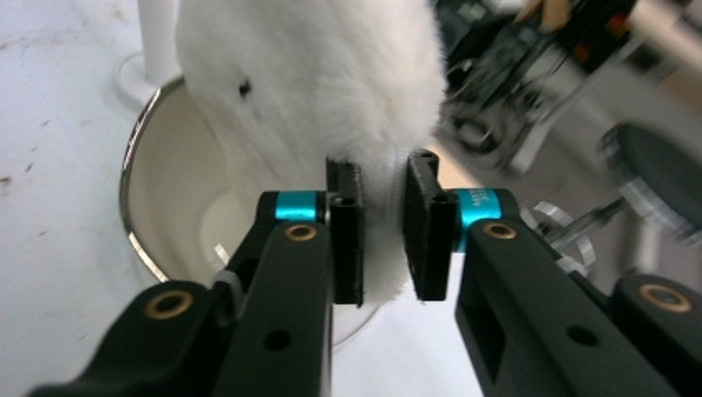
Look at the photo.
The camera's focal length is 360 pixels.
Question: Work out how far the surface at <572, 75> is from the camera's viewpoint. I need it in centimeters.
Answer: 218.3

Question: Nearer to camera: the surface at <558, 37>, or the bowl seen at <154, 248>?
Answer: bowl seen at <154, 248>

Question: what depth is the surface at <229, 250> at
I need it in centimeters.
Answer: 21.6

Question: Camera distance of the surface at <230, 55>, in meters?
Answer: 0.130

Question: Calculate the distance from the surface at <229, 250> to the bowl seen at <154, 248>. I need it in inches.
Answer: 2.5

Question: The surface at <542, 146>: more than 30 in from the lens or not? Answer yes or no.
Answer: yes

